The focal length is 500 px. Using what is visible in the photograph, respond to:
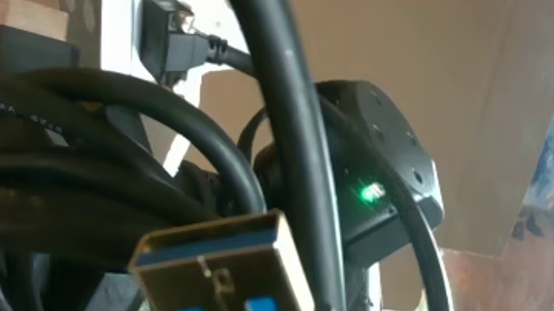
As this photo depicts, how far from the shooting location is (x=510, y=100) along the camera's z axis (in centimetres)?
88.8

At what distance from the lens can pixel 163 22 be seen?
15.1 centimetres

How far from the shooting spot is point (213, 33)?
166 mm

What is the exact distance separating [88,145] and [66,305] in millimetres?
68

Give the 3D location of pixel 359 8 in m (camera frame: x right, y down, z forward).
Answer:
(0.144, -0.253, 0.880)

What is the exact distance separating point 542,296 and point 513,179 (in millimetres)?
1741

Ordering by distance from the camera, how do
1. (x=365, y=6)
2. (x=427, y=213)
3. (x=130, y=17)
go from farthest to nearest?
(x=365, y=6)
(x=427, y=213)
(x=130, y=17)

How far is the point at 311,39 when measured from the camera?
2.930 feet

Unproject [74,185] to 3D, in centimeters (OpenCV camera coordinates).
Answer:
(-4.5, 0.7, 11.6)

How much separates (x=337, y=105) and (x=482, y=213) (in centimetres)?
82.9

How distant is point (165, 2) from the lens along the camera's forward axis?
155 millimetres

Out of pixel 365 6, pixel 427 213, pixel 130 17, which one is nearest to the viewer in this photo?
pixel 130 17

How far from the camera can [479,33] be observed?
87.4 centimetres

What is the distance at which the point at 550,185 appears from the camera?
7.274ft

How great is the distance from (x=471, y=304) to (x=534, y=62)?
1786 millimetres

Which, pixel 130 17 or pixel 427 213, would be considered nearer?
pixel 130 17

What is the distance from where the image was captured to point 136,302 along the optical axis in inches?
6.36

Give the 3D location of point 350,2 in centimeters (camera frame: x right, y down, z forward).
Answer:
(12.8, -26.2, 87.9)

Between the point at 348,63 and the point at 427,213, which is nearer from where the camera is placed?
the point at 427,213

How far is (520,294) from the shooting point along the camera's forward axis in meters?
2.298

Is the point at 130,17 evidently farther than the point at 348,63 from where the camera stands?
No

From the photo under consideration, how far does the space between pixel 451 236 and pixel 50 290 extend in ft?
2.914

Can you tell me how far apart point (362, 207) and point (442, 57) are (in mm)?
762
